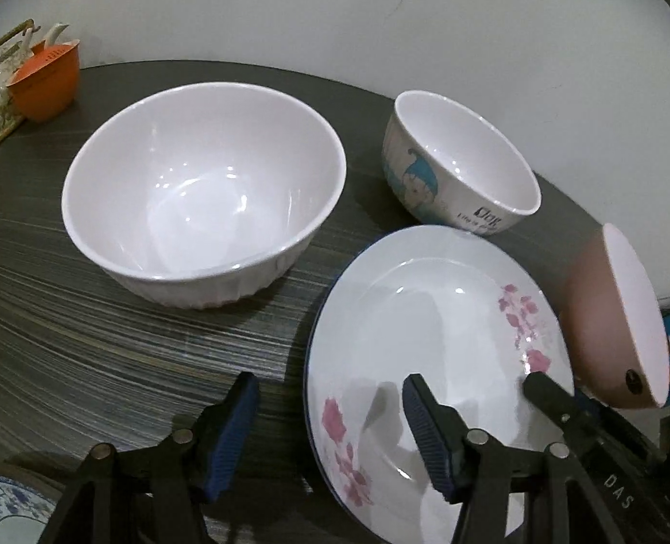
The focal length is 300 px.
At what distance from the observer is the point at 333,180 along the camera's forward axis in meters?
0.105

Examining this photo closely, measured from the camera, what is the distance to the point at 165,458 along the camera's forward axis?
57 mm

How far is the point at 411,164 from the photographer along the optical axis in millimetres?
146

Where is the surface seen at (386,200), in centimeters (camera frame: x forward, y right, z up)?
(19.5, 3.5, 4.8)

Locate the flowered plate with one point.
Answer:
(432, 351)

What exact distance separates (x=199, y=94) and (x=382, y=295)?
0.135m

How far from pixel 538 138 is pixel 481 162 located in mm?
189

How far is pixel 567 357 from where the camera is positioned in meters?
0.141

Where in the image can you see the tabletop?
[70,342]

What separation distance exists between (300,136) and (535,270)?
8.56 inches

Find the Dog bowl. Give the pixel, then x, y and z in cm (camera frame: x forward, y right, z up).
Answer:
[461,158], at (20.2, 9.6, 8.8)

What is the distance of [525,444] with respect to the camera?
130mm

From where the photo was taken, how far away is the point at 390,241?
136 millimetres

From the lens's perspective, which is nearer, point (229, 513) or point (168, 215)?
point (229, 513)

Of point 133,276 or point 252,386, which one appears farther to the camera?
point 252,386

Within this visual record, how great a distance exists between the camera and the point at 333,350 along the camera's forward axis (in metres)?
0.114

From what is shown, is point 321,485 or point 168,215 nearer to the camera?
point 321,485

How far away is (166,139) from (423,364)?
0.565 feet

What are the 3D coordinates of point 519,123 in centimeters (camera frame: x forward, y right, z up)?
(27.5, 22.0, 18.4)

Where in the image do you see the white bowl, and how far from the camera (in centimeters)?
[200,192], 14.3 centimeters

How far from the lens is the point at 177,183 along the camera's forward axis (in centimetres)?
13.7
